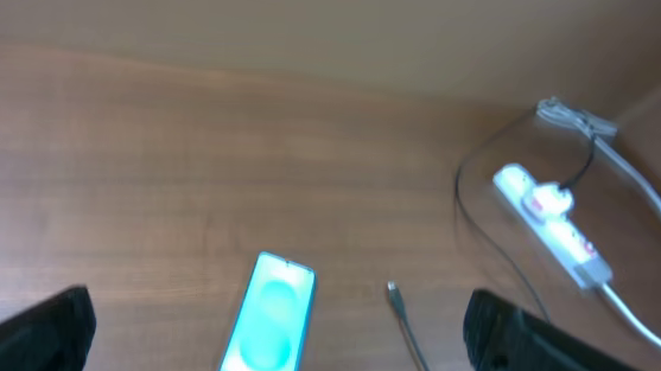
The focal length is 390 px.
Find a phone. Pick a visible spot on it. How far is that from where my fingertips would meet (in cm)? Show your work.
Where the fingertips would meet: at (281, 307), depth ≈ 9.5 cm
Phone: at (265, 346), depth ≈ 36.6 cm
Ahead = object depth - fingertip depth = 36.6 - 9.5 = 27.1 cm
Right of the fingertips ≈ -1.9 cm
Down from the fingertips ≈ 13.3 cm
Total distance = sqrt(ahead^2 + right^2 + down^2) = sqrt(27.1^2 + (-1.9)^2 + 13.3^2) = 30.2 cm
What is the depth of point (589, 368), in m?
0.062
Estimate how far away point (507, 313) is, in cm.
8.0
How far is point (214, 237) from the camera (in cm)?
43.2
